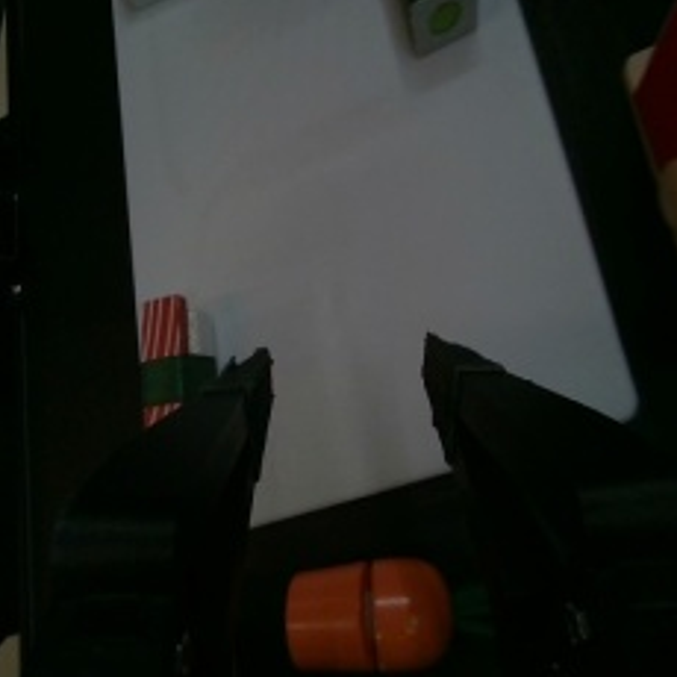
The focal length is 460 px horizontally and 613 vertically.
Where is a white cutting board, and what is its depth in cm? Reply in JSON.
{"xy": [331, 195], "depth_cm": 28.1}
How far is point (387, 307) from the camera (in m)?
0.260
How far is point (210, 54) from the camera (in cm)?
32.5
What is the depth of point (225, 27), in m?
0.325
